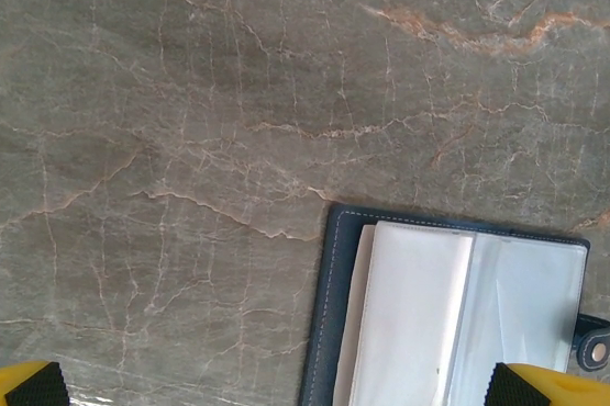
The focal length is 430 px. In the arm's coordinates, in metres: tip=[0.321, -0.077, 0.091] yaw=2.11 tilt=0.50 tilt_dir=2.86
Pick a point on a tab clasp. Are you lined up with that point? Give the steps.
Tab clasp: pixel (595, 344)
Where the gripper would land: (199, 291)
Error right in the picture ~ 0.191 m
Error up in the picture ~ -0.043 m
Picture right, in the arm's axes = (cos(yaw), sin(yaw)) = (cos(2.11), sin(2.11)) = (-0.513, 0.858)
Picture up, in the arm's axes = (-sin(yaw), cos(yaw)) = (-0.858, -0.513)
Move = error right * picture right + error up * picture up = 0.191 * (-0.513, 0.858) + (-0.043) * (-0.858, -0.513) = (-0.061, 0.186) m
Goal = tip + move = (0.321, -0.077) + (-0.061, 0.186) = (0.260, 0.109) m
Length of the move = sqrt((-0.061)**2 + 0.186**2) = 0.196 m
Lined up (within 0.02 m)? 0.196 >= 0.02, so no
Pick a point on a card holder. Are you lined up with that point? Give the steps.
Card holder: pixel (452, 333)
Where the gripper would land: (199, 291)
Error right in the picture ~ 0.116 m
Error up in the picture ~ -0.031 m
Picture right, in the arm's axes = (cos(yaw), sin(yaw)) = (cos(2.11), sin(2.11)) = (-0.513, 0.858)
Picture up, in the arm's axes = (-sin(yaw), cos(yaw)) = (-0.858, -0.513)
Move = error right * picture right + error up * picture up = 0.116 * (-0.513, 0.858) + (-0.031) * (-0.858, -0.513) = (-0.033, 0.115) m
Goal = tip + move = (0.321, -0.077) + (-0.033, 0.115) = (0.288, 0.038) m
Length of the move = sqrt((-0.033)**2 + 0.115**2) = 0.120 m
Lined up (within 0.02 m)? 0.120 >= 0.02, so no
